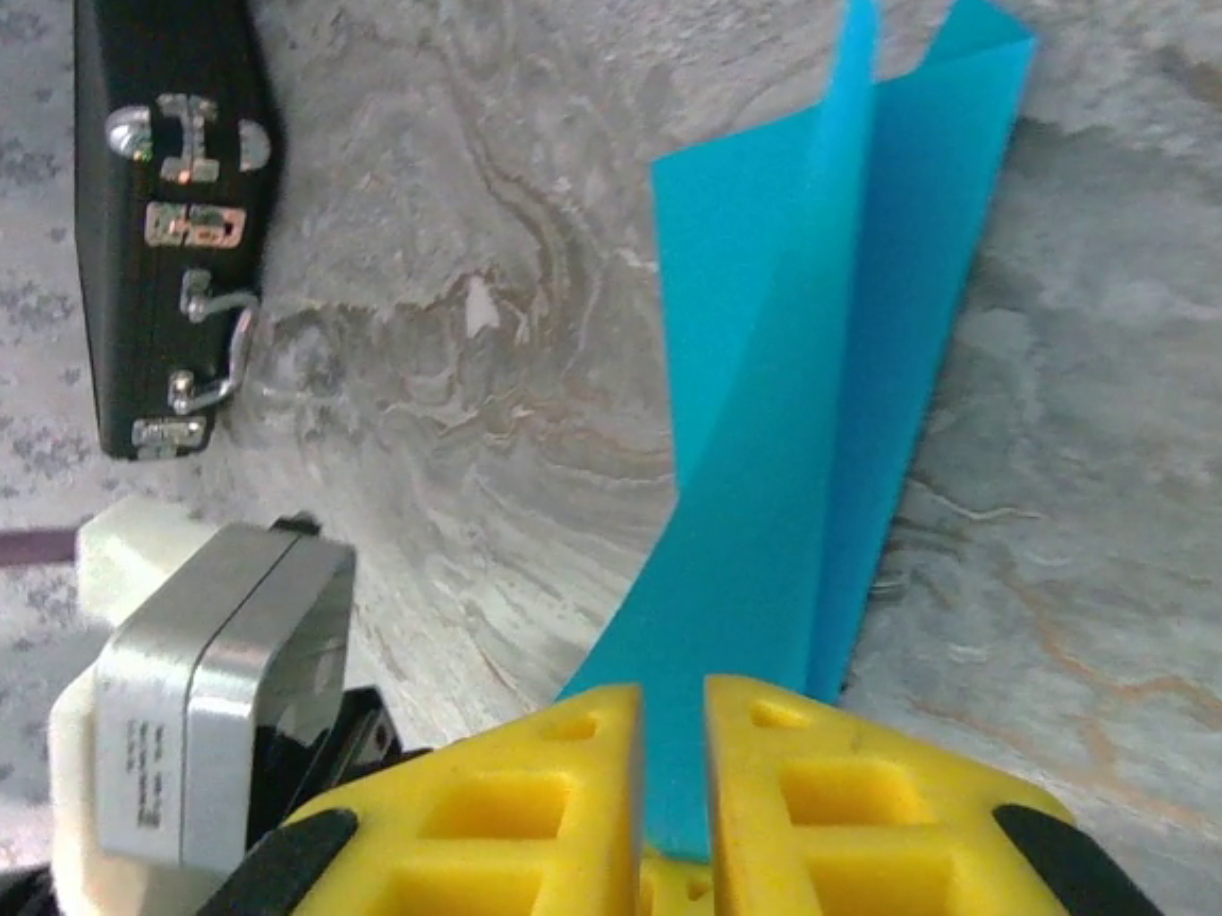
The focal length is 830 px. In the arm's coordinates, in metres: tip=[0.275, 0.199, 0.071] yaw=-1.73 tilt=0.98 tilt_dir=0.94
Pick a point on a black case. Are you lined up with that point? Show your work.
Black case: pixel (175, 117)
Going straight down, the gripper lands at: (967, 619)
Offset right in the picture ~ -0.346 m
Offset up in the picture ~ 0.150 m
Picture right, in the arm's axes = (cos(yaw), sin(yaw)) = (cos(-1.73), sin(-1.73)) = (-0.159, -0.987)
Picture up, in the arm's axes = (-sin(yaw), cos(yaw)) = (0.987, -0.159)
Move = offset right * picture right + offset up * picture up = -0.346 * (-0.159, -0.987) + 0.150 * (0.987, -0.159) = (0.203, 0.318) m
Target = tip + move = (0.275, 0.199) + (0.203, 0.318) = (0.478, 0.517) m
Length of the move = sqrt(0.203**2 + 0.318**2) = 0.377 m
Lined up (within 0.02 m)? 0.377 >= 0.02, so no
